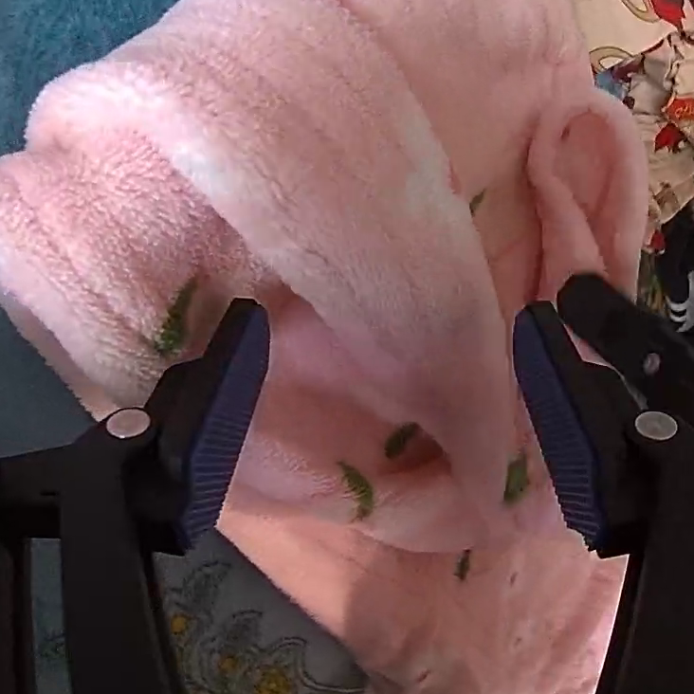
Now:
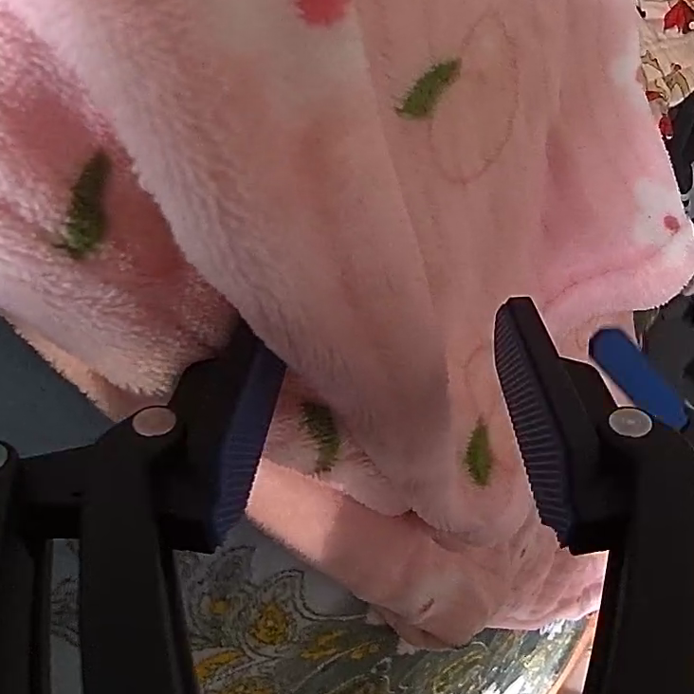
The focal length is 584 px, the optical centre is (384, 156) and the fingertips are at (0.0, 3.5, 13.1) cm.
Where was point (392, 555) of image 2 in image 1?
[396, 624]
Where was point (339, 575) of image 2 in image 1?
[343, 640]
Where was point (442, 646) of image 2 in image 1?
out of view
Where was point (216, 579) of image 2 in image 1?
[226, 638]
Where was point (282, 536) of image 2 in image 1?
[293, 596]
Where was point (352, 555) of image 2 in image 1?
[358, 620]
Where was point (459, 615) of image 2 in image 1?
[454, 690]
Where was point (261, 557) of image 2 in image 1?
[268, 623]
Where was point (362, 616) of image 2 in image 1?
[360, 690]
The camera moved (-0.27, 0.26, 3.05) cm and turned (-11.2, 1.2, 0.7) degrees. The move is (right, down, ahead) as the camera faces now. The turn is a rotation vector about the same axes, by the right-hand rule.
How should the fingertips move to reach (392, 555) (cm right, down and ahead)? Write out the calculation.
Same point in image 1: (396, 624)
Lens distortion: too large to triangulate
Depth by eye: about 16.7 cm
Right of the camera: about 0.3 cm
Down from the camera: about 13.7 cm
Offset = (right, down, depth) - fingertips = (0.3, 13.7, 16.7) - (0.0, 3.5, 13.1) = (0.3, 10.2, 3.6) cm
Is that point where the fingertips would close? no
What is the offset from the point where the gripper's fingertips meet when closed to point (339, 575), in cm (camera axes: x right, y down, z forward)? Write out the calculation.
Same point in image 1: (343, 640)
Lens distortion: too large to triangulate
Depth by eye: about 15.6 cm
Right of the camera: about -1.5 cm
Down from the camera: about 13.8 cm
Offset = (right, down, depth) - fingertips = (-1.5, 13.8, 15.6) - (0.0, 3.5, 13.1) = (-1.5, 10.3, 2.5) cm
Is that point where the fingertips would close? no
